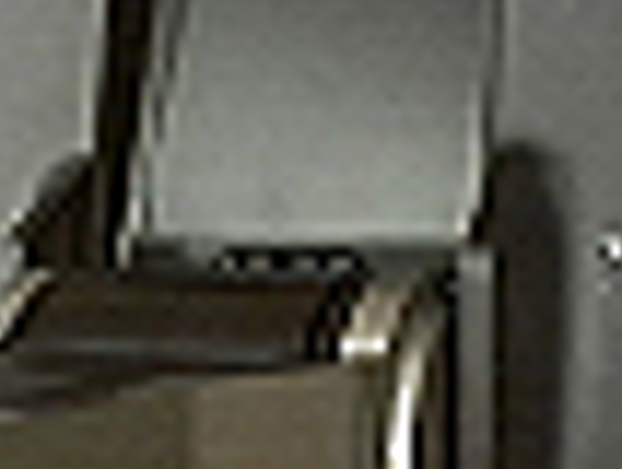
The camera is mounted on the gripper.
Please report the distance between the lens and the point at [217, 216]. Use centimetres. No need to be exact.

50cm

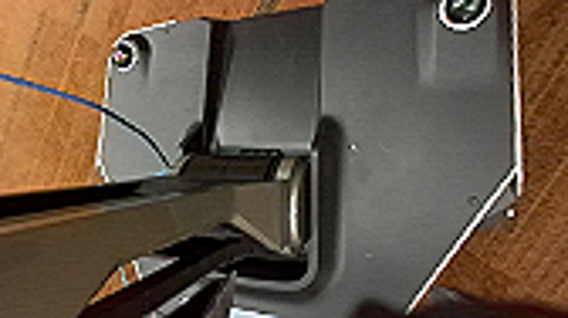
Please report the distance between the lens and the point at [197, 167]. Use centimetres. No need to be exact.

37cm

